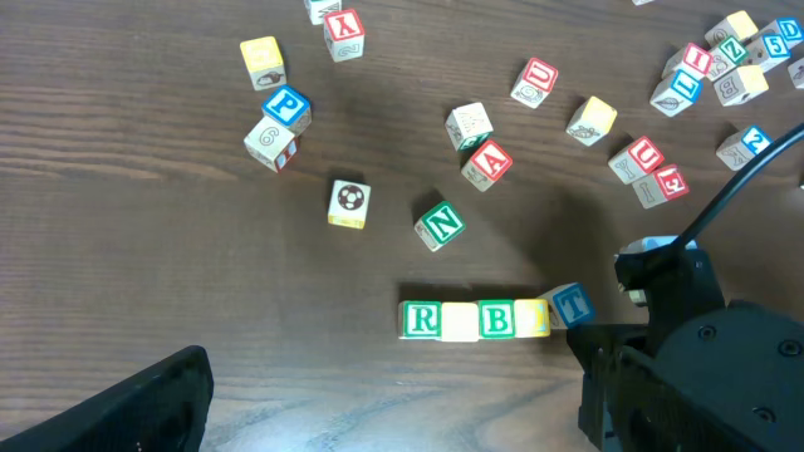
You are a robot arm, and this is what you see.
If I put my fingers on the right side of the blue-bordered cube at (285, 107), from the camera's view, are they between the blue-bordered cube at (285, 107) and the yellow-faced block at (459, 313)?
(A) no
(B) yes
Answer: (B) yes
Which sits closer to the frame's left border: the yellow-faced block at (459, 313) or the blue-bordered cube at (285, 107)?
(A) the blue-bordered cube
(B) the yellow-faced block
Answer: (A) the blue-bordered cube
